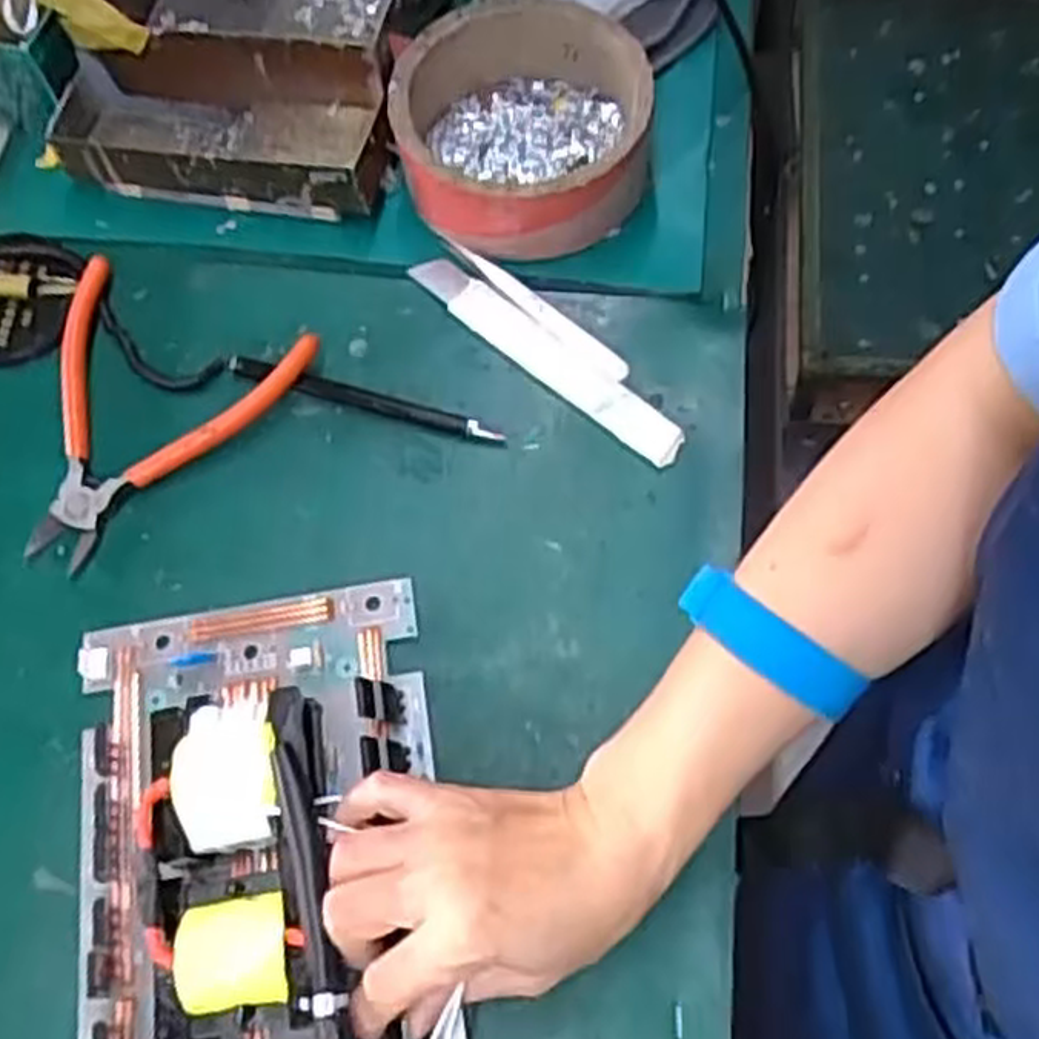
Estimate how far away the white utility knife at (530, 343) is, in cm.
51.5
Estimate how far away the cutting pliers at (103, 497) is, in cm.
50.6
